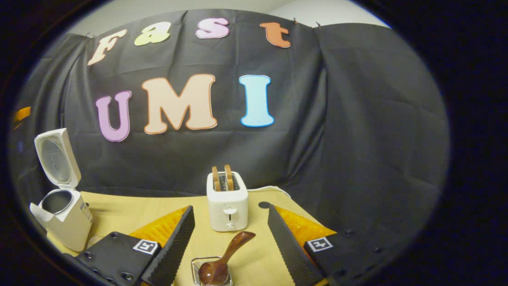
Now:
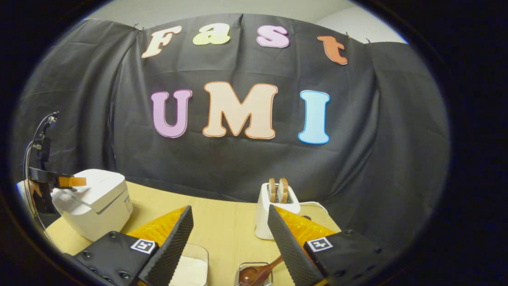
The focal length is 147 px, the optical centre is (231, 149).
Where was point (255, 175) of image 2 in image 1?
[204, 167]
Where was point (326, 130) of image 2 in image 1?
[270, 112]
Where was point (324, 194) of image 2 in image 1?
[280, 177]
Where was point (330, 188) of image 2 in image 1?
[286, 169]
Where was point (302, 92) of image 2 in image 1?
[241, 78]
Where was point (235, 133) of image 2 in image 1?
[176, 126]
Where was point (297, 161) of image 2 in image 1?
[243, 146]
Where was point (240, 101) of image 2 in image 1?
[178, 94]
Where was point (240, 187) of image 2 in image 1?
[193, 181]
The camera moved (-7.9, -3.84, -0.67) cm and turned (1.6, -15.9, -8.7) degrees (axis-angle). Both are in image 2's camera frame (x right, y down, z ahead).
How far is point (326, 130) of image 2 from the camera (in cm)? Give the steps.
Match in image 1: (270, 112)
Lens distortion: too large to triangulate
Estimated depth ≈ 66.5 cm
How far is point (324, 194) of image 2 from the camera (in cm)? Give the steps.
Match in image 1: (280, 177)
Lens distortion: too large to triangulate
Estimated depth ≈ 70.4 cm
